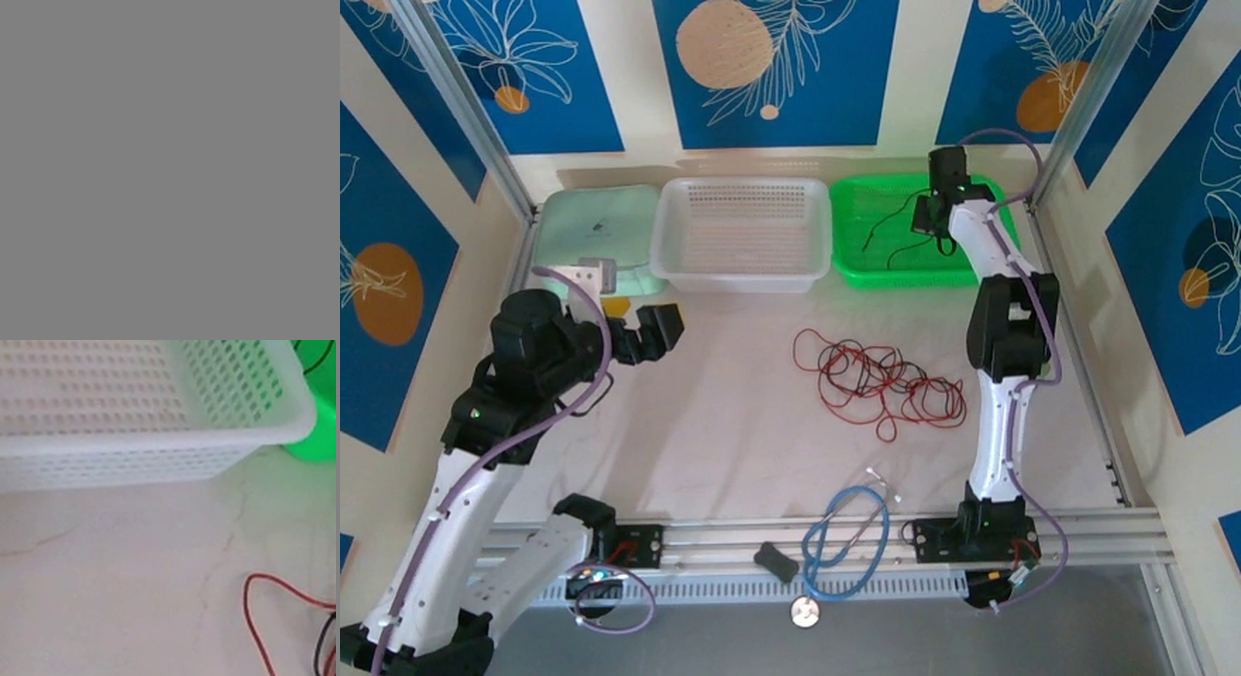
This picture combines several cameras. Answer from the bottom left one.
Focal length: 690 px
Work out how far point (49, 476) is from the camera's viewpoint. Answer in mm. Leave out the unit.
464
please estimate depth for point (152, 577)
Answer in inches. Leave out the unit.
19.3
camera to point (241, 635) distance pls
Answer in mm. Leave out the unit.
486
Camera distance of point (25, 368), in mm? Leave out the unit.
549
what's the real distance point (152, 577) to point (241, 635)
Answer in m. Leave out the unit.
0.074
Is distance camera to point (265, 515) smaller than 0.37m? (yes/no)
No.
